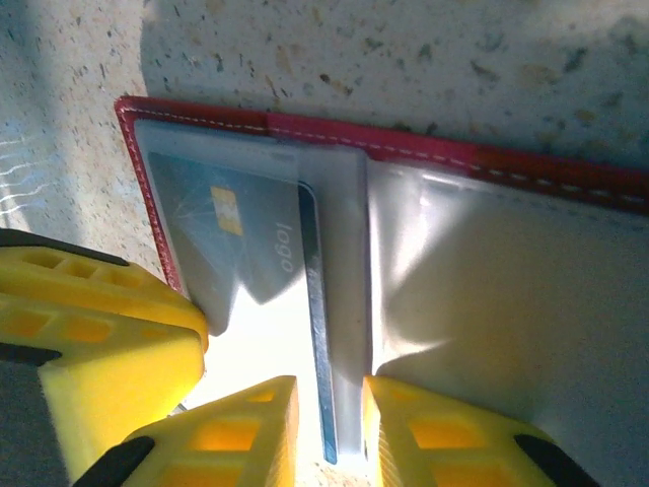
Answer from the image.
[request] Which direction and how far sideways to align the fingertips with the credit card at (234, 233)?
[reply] Left by 2.3 centimeters
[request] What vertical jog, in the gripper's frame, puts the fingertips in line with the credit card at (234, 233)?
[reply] Up by 3.3 centimeters
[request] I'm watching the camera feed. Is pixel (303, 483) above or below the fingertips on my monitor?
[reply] Below
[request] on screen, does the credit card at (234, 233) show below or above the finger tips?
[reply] Above
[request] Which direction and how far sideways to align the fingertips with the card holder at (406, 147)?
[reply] Right by 1.1 centimeters
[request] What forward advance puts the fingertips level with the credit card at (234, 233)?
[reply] 1.8 centimeters
